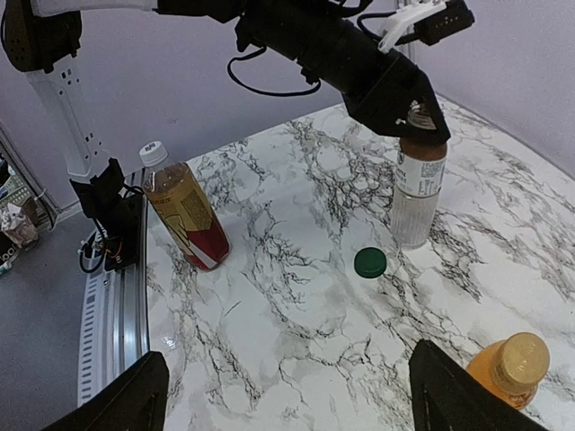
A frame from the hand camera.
**I'd like to know which is nearer the camera: the point at (406, 142) or the point at (131, 251). Tell me briefly.**
The point at (406, 142) is nearer.

**Find the difference in distance from the camera, the point at (145, 315) versus the point at (448, 295). I need it in cm. Tell me briefly.**
Roughly 8.1cm farther from the camera.

**What's the depth to the point at (340, 78)? I need it in cm. Tell me briefly.**
Somewhere near 23.4cm.

**How much distance separates the camera from the point at (231, 121)? I need it in cm. Tell me briefly.**
Approximately 70.2cm.

